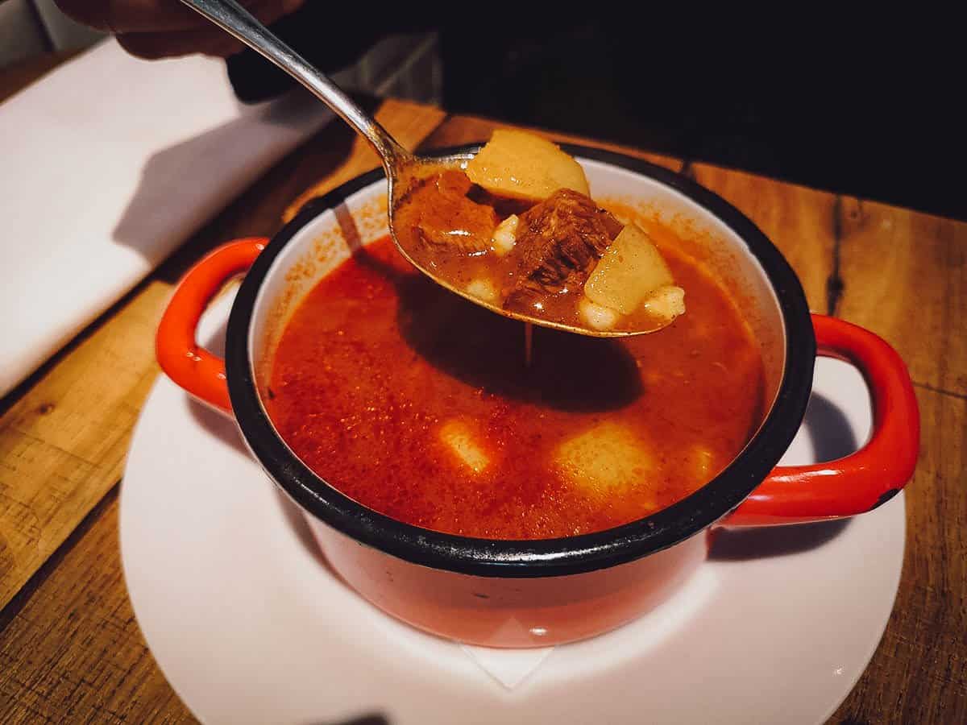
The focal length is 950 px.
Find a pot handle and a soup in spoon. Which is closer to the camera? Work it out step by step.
Pot handle: pixel (857, 467), depth ≈ 20.8 cm
Soup in spoon: pixel (535, 241), depth ≈ 23.6 cm
Comparison: 20.8 < 23.6
Closer: pot handle
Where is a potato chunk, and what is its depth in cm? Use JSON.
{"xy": [524, 167], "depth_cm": 25.2}
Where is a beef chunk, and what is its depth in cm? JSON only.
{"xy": [559, 245], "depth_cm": 23.0}
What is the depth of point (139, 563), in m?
0.230
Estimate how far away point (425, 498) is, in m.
0.228
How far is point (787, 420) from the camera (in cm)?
20.6
